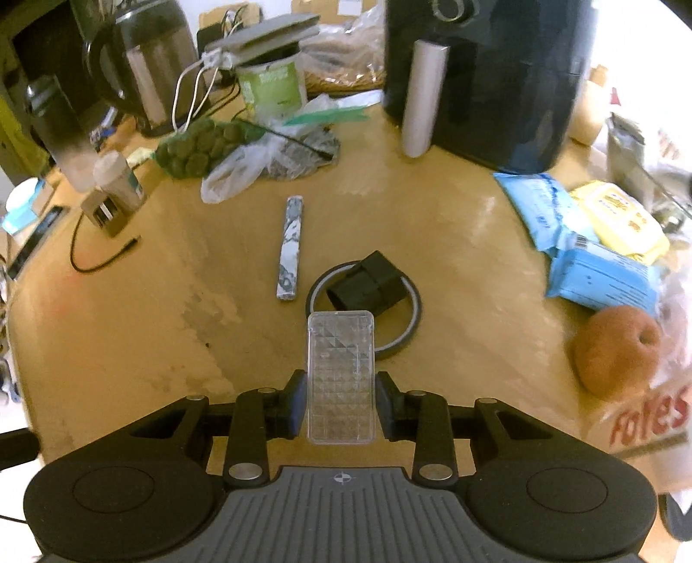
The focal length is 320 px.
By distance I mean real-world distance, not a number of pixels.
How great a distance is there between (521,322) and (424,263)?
0.325 feet

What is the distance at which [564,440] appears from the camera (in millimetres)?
60

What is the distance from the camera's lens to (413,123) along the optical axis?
285 mm

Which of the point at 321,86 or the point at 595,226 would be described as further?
the point at 321,86

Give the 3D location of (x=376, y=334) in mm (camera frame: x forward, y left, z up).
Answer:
(246, -26, -25)

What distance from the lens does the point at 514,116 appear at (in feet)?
0.887

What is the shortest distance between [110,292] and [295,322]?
0.221 m

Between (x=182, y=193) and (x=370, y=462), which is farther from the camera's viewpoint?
(x=182, y=193)

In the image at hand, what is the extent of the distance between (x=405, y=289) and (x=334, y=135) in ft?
0.877

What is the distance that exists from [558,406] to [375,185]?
0.279 meters

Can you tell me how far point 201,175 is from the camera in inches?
14.35

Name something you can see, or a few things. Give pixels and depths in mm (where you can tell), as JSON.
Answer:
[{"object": "wooden table", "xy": [129, 329], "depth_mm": 265}, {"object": "dark tape ring", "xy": [409, 331]}, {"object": "marbled stick", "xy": [289, 249], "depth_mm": 284}, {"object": "black air fryer", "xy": [488, 78], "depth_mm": 247}, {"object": "brown fruit", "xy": [618, 351], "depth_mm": 165}, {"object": "clear faceted plastic box", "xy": [341, 372]}]

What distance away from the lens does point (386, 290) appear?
8.98 inches

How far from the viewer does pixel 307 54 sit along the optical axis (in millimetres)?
467

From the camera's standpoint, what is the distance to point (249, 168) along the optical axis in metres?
0.339

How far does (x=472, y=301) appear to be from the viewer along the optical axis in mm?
256

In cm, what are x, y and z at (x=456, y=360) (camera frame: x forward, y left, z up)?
(23.2, -8.6, -4.4)

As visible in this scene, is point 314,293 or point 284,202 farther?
point 284,202
